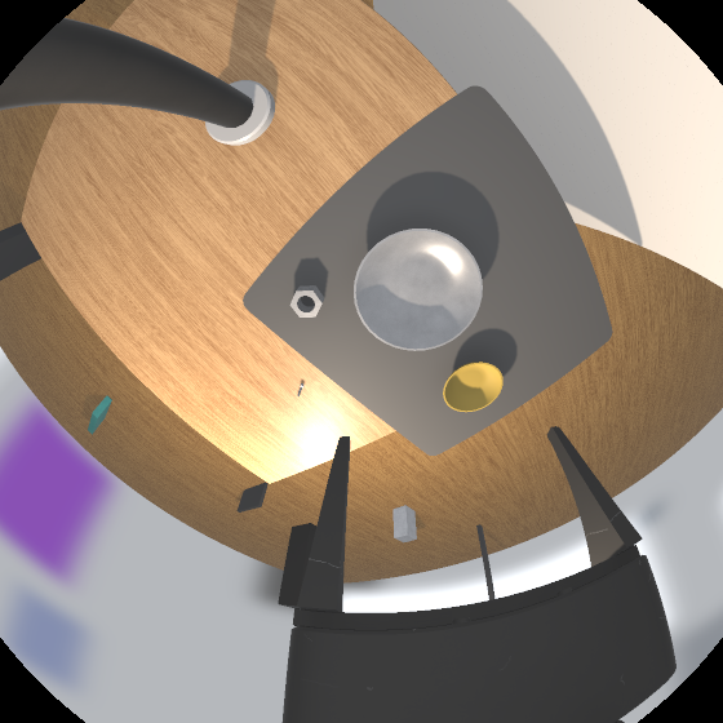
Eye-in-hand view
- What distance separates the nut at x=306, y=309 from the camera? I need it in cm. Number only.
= 37.9
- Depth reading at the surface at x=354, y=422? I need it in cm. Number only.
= 51.1
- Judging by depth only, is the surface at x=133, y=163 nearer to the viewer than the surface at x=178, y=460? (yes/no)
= Yes
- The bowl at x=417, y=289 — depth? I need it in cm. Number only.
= 36.2
